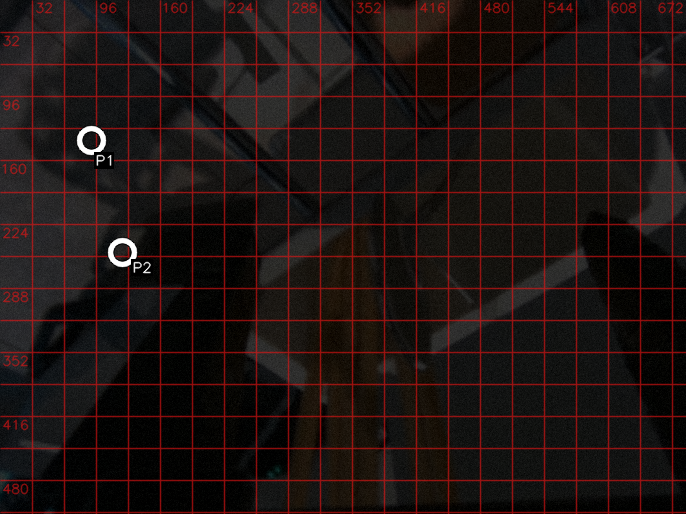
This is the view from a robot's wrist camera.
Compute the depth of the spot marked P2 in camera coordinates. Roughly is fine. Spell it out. Eight hundred ninety-nine millimetres
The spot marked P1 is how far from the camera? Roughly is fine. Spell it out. Seven hundred fifty-eight millimetres
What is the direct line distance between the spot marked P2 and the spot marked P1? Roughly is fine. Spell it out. Two hundred twenty-four millimetres
